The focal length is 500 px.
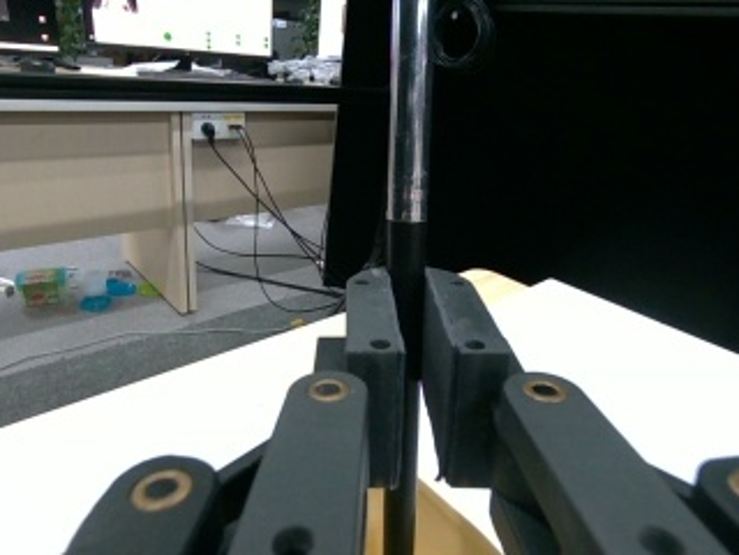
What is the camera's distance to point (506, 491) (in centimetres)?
7.4

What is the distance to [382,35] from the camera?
4.091 ft

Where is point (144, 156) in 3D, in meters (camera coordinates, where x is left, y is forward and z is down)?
(0.626, 1.377, -0.337)

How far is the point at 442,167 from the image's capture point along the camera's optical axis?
1391mm

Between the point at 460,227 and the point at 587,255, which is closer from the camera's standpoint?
the point at 587,255

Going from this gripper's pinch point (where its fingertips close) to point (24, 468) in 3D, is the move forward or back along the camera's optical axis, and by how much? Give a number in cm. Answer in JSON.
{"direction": "forward", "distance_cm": 17.8}

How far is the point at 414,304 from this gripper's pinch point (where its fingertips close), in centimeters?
0.4

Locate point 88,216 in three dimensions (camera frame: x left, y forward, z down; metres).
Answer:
(0.768, 1.354, -0.168)

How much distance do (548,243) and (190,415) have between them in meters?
1.052

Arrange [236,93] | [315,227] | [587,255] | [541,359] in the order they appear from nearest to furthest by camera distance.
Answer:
1. [541,359]
2. [236,93]
3. [587,255]
4. [315,227]

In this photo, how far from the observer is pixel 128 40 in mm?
1514

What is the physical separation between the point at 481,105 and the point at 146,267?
1266mm

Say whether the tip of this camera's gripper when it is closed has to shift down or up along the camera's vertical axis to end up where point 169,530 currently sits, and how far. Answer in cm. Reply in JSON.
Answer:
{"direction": "down", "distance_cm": 1.9}

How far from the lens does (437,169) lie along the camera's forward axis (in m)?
1.400

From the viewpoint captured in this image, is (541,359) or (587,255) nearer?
(541,359)

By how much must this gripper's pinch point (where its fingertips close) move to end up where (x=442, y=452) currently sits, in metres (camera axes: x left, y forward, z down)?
(-0.003, -0.027, 0.023)

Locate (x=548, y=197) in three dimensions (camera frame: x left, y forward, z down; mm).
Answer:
(-427, 1197, -190)

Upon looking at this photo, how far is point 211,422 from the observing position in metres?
0.347

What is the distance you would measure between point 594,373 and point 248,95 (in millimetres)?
915

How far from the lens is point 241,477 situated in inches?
2.59

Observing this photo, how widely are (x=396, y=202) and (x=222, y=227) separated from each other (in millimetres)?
2323

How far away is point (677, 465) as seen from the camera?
0.332 m

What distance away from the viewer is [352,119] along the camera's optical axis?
1.308 meters

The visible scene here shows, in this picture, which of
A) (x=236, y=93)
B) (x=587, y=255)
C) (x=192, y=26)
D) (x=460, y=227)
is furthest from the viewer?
(x=192, y=26)

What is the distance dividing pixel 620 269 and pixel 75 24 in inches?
67.36

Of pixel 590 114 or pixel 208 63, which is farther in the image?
pixel 208 63

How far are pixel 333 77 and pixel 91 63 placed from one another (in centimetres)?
78.6
